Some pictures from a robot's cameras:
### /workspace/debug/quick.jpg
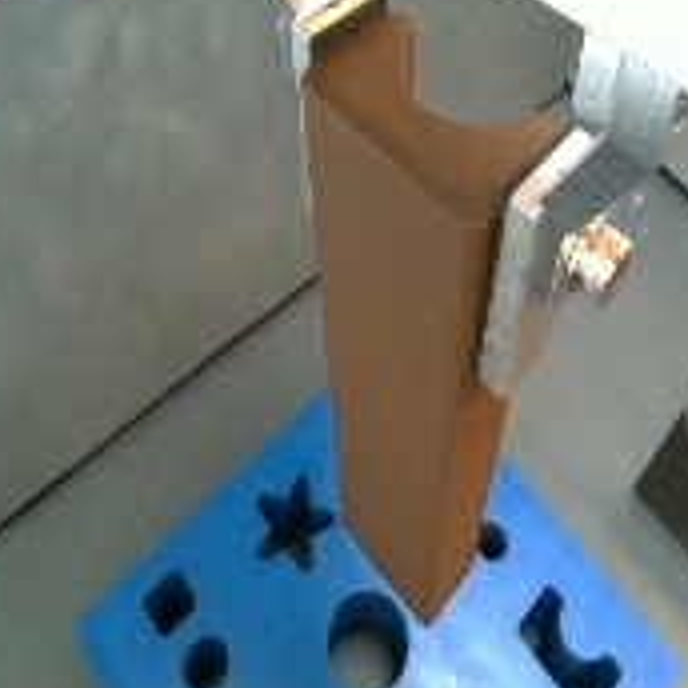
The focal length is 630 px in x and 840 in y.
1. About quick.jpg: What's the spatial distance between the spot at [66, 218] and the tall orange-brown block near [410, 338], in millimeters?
315
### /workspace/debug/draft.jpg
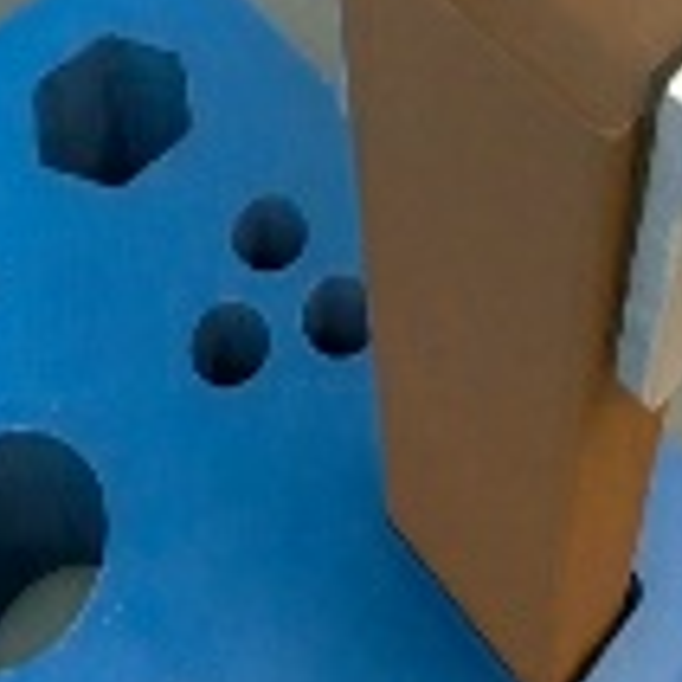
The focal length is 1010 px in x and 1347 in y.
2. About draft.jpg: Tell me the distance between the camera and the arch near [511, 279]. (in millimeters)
135
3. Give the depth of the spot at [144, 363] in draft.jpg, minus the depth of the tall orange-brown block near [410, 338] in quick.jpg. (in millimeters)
89
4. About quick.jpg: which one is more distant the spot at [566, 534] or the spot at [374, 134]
spot at [566, 534]
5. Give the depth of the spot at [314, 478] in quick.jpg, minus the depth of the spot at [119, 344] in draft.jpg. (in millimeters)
121
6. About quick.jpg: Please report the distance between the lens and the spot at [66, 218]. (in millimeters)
392
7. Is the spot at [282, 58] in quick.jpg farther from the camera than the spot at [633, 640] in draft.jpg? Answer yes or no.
Yes
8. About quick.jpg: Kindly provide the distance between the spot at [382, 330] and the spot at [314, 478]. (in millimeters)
216
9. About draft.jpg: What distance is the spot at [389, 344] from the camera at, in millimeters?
175
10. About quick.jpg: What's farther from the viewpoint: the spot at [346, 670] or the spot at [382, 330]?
spot at [346, 670]
